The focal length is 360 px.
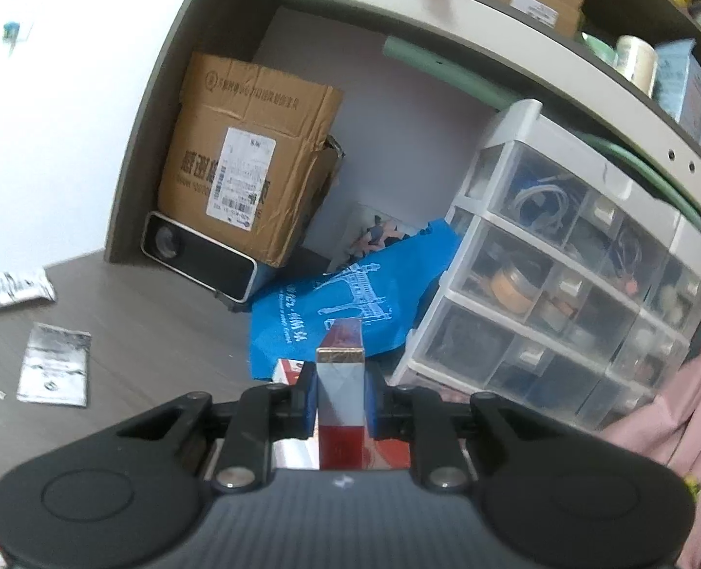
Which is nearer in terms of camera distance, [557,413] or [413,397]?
[413,397]

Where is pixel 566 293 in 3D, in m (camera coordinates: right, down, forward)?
(0.228, 0.009, 0.332)

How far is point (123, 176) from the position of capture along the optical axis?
41.2 cm

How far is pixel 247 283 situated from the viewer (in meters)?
0.50

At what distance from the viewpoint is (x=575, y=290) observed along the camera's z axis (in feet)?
1.07

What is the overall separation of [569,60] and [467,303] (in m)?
0.31

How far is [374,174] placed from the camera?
0.58 meters

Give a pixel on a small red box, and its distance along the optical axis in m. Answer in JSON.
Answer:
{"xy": [340, 396], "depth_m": 0.126}

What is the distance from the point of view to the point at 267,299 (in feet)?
1.72

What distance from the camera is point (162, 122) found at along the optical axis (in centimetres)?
42.7

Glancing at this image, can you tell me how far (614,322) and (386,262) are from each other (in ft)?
1.08

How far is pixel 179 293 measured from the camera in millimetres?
476

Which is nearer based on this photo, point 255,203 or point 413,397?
point 413,397

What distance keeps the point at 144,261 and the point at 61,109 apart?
2.143 ft

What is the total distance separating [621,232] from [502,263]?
14.5 centimetres

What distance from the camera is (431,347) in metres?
0.37

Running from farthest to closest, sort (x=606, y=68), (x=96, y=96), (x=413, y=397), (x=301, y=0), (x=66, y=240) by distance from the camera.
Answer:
(x=66, y=240), (x=96, y=96), (x=301, y=0), (x=606, y=68), (x=413, y=397)

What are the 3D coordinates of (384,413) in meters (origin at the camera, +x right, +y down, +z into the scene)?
(0.009, 0.034, 0.092)
